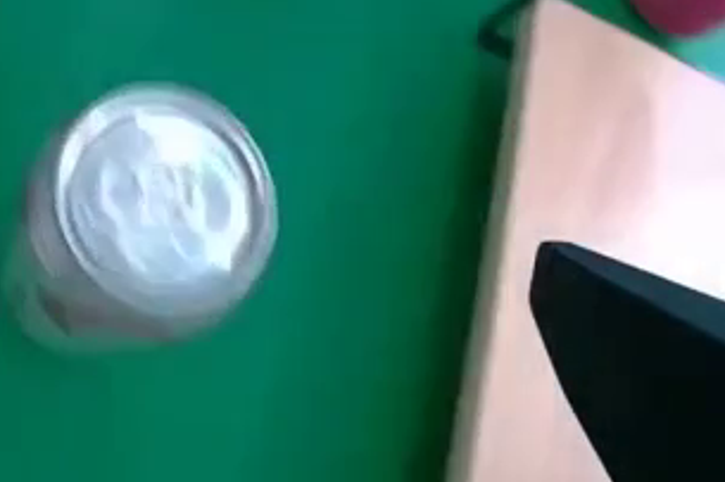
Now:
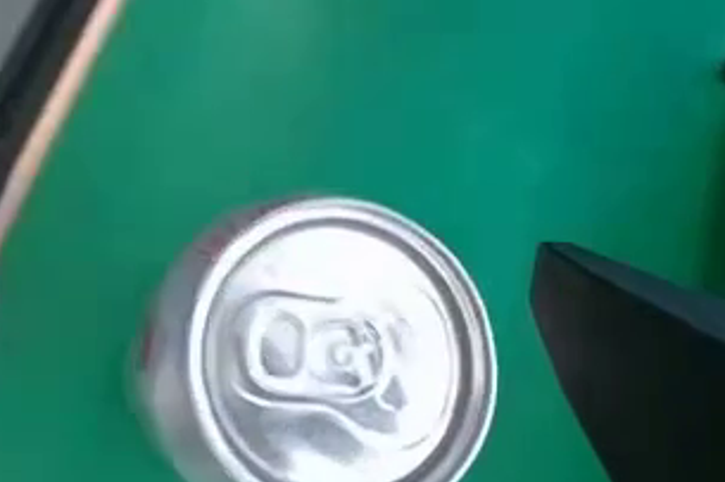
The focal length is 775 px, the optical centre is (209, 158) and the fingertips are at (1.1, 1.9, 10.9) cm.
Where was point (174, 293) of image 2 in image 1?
[43, 165]
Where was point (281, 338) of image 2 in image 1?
[122, 185]
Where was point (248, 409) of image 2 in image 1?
[101, 231]
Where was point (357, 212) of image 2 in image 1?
[177, 106]
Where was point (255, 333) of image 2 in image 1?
[104, 185]
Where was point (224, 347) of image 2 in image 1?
[82, 196]
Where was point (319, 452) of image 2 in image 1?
[153, 256]
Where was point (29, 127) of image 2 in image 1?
out of view
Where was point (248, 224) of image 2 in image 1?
[96, 115]
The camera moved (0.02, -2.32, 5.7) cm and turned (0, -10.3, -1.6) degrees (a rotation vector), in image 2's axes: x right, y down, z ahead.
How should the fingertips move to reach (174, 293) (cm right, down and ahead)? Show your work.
In image 1: (43, 165)
Lens distortion: small
With the camera's turn undone = (43, 165) rotated by (0, 10.3, 1.6) degrees = (185, 162)
Shift in y = 162 − 293 = -131 px
Pixels from centre = 162 − 158 = 4 px
Depth = (focal length × move down − pixels from centre × move ahead) / shift = (775 × (-2.32) − 4 × 5.7) / (-131) = (-1798 − 22.8) / (-131) = -1820.8 / (-131) = 13.9 cm
Right of the camera = (x − centre x) × depth / focal length = (174 − 209) × 13.9 / 775 = -0.6 cm
Down from the camera = (y − centre y) × depth / focal length = (293 − 158) × 13.9 / 775 = 2.4 cm
From the fingertips = (right, down, depth) − fingertips = (-0.6, 2.4, 13.9) − (1.1, 1.9, 10.9) = (-1.7, 0.5, 3.0) cm
Is that point where the fingertips would close? no
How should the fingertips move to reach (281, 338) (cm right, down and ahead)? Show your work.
In image 1: (122, 185)
Lens distortion: small
With the camera's turn undone = (122, 185) rotated by (0, 10.3, 1.6) degrees = (261, 184)
Shift in y = 184 − 338 = -154 px
Pixels from centre = 184 − 158 = 26 px
Depth = (focal length × move down − pixels from centre × move ahead) / shift = (775 × (-2.32) − 26 × 5.7) / (-154) = (-1798 − 148.2) / (-154) = -1946.2 / (-154) = 12.6 cm
Right of the camera = (x − centre x) × depth / focal length = (281 − 209) × 12.6 / 775 = 1.2 cm
Down from the camera = (y − centre y) × depth / focal length = (338 − 158) × 12.6 / 775 = 2.9 cm
From the fingertips = (right, down, depth) − fingertips = (1.2, 2.9, 12.6) − (1.1, 1.9, 10.9) = (0.1, 1.0, 1.7) cm
Is that point where the fingertips would close? maybe
